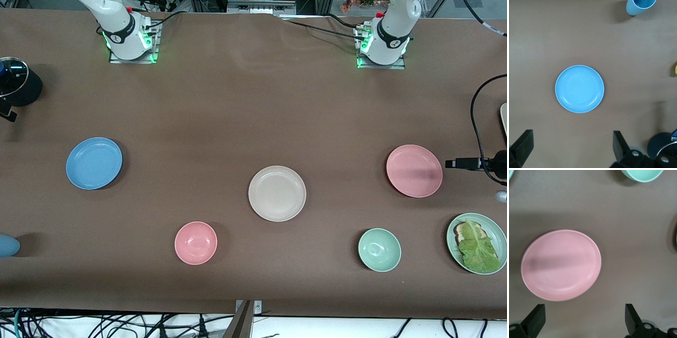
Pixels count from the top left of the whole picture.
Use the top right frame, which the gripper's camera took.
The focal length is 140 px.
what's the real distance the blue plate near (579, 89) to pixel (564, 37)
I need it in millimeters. 216 mm
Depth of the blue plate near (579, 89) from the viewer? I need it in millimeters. Maybe 557 mm.
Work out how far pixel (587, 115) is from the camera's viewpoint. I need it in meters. Approximately 0.587 m.
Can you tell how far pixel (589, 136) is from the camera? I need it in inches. Its depth is about 23.8 in.
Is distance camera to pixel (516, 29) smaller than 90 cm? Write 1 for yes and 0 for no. 1
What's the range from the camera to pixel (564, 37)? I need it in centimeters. Pixel (564, 37) sits about 52.8 cm away.
